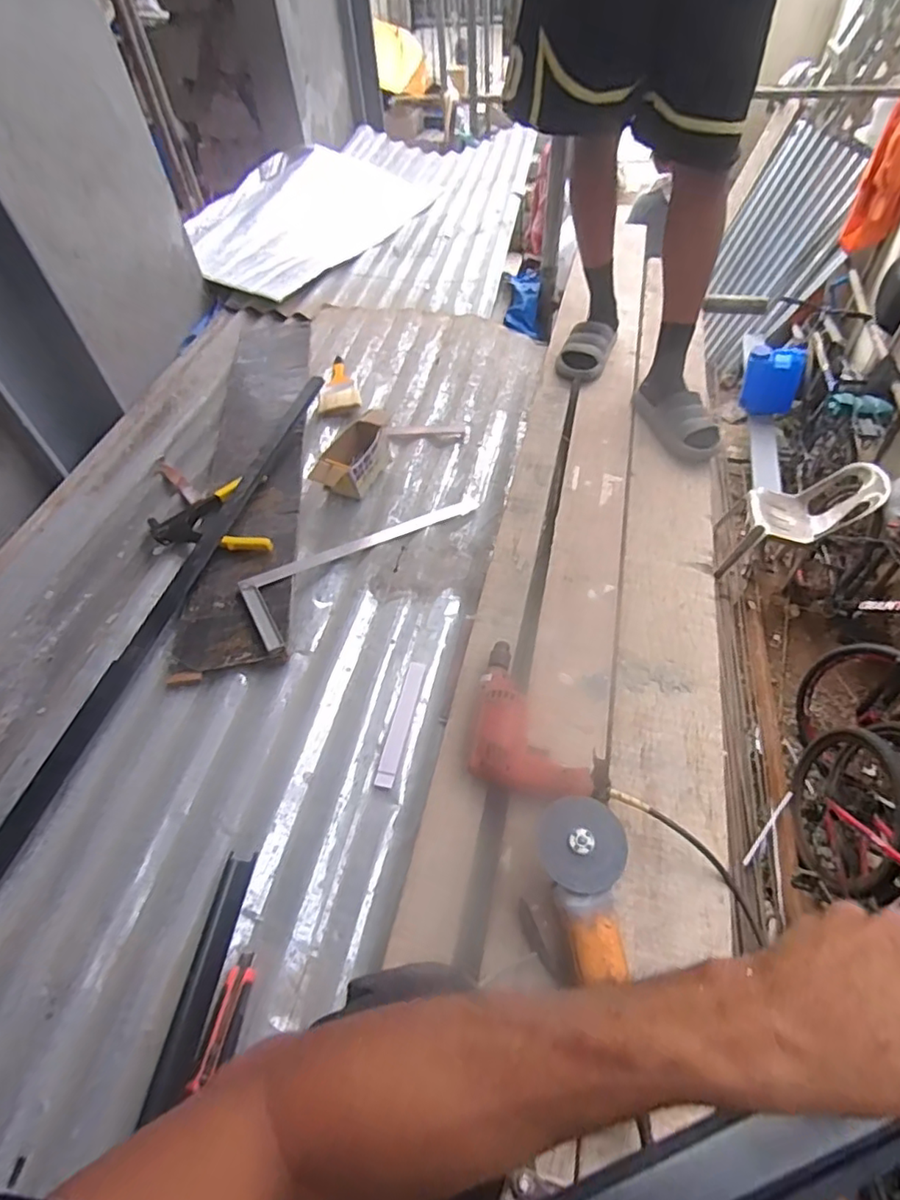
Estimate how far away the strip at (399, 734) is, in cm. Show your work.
Edges: (418, 663), (382, 790)
Physical size across the line of sight ~ 21.1 cm
Size in the image = sqrt((418 - 382)**2 + (790 - 663)**2) = 132 px
Focal length ~ 580 px
Distance = focal length * physical size / size in the image = 580 * 21.1 / 132 = 92.7 cm
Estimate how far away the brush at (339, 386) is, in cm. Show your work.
Edges: (338, 357), (338, 414)
Physical size across the line of sight ~ 14.4 cm
Size in the image = 414 - 357 = 57 px
Distance = focal length * physical size / size in the image = 580 * 14.4 / 57 = 146.5 cm
